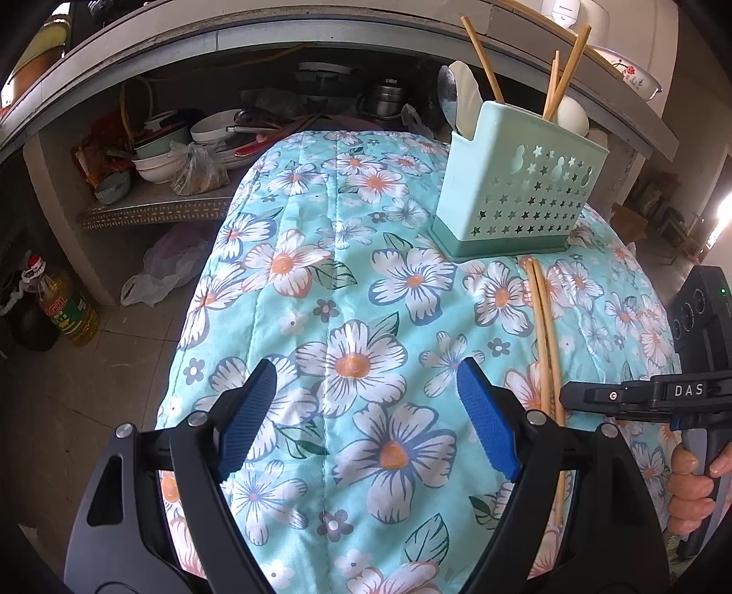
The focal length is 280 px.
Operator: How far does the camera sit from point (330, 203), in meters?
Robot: 0.261 meters
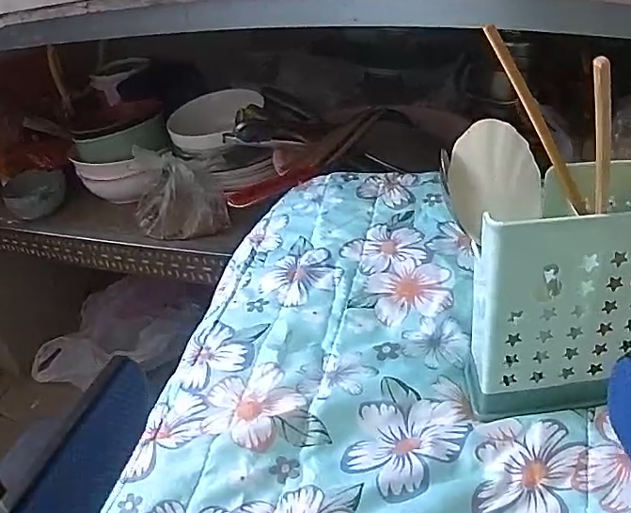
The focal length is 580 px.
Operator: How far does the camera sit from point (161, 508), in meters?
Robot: 0.308 meters
